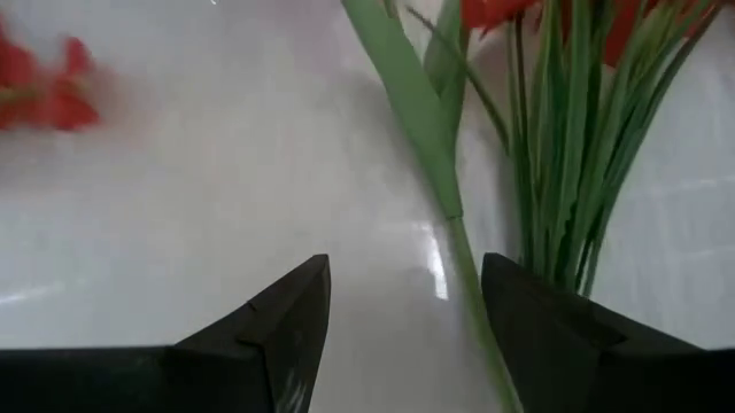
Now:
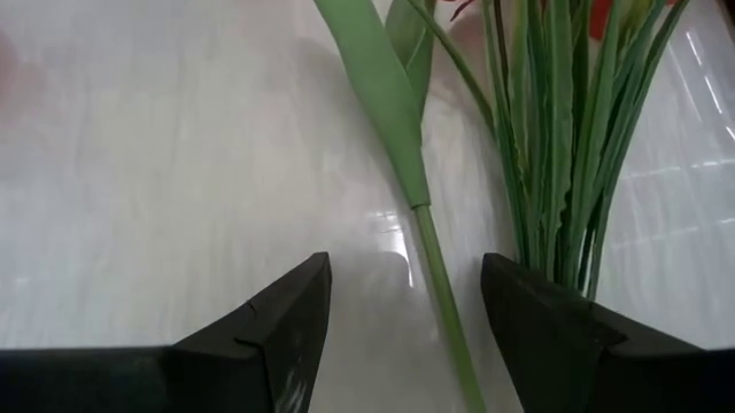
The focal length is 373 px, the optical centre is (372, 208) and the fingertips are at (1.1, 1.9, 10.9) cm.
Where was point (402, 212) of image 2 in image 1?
[439, 223]
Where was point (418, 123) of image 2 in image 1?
[452, 144]
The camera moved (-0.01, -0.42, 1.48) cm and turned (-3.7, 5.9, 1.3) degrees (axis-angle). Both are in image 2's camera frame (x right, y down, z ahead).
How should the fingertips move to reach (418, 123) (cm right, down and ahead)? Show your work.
In image 1: (452, 144)
Lens distortion: small
Without the rotation = (452, 144) rotated by (3.7, -5.9, -1.3) degrees = (412, 119)
Shift in x = 412 - 418 = -6 px, too small to triangulate
Estimated depth ~ 11.3 cm
Right of the camera = (x - centre x) * depth / focal length = (418 - 372) * 11.3 / 373 = 1.4 cm
Down from the camera = (y - centre y) * depth / focal length = (123 - 208) * 11.3 / 373 = -2.6 cm
From the fingertips = (right, down, depth) - fingertips = (1.4, -2.6, 11.3) - (1.1, 1.9, 10.9) = (0.3, -4.5, 0.4) cm
Between the fingers? no
